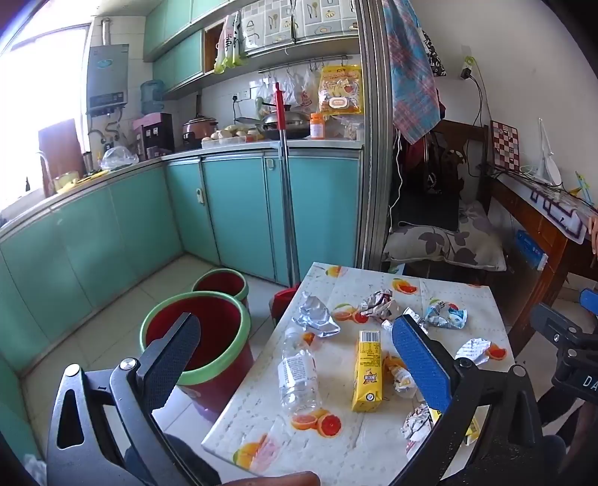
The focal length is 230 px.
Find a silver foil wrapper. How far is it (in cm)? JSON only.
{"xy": [314, 317], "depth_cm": 44.2}
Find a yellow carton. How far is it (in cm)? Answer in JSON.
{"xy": [368, 363], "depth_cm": 30.7}
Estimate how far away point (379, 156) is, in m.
0.521
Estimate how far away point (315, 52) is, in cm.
96.9
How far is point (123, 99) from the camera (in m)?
1.146
